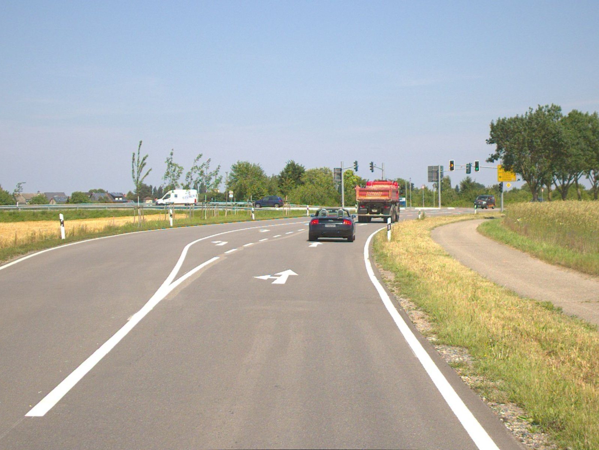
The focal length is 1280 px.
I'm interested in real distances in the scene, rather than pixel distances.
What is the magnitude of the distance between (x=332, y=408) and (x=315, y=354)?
3.27m

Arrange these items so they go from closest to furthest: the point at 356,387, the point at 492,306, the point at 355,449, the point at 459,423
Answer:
the point at 355,449, the point at 459,423, the point at 356,387, the point at 492,306

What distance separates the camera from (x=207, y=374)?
438 inches

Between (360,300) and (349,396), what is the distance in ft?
33.0

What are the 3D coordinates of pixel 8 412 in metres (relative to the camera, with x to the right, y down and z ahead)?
(-2.04, 1.30, 8.97)

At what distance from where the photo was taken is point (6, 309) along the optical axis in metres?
17.5

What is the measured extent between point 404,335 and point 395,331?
0.56 metres

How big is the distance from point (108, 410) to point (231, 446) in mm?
1616

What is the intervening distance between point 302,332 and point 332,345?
1405mm

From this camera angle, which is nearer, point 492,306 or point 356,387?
point 356,387

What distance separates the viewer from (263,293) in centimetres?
2090

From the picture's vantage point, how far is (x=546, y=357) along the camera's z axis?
12.3m

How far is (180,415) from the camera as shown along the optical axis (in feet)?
29.7

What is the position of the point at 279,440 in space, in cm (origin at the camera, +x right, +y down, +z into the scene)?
(-13, 135, 811)

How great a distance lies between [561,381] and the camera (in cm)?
1054

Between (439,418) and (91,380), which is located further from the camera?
(91,380)

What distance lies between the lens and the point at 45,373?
1111 centimetres

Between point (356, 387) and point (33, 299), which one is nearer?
point (356, 387)

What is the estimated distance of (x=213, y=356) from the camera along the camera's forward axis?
40.8 ft

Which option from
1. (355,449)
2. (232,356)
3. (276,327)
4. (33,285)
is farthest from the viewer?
(33,285)

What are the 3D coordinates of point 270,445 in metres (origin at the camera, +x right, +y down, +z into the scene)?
(-0.18, 1.35, 7.93)

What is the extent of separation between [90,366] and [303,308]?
22.9 feet

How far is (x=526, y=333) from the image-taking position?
571 inches
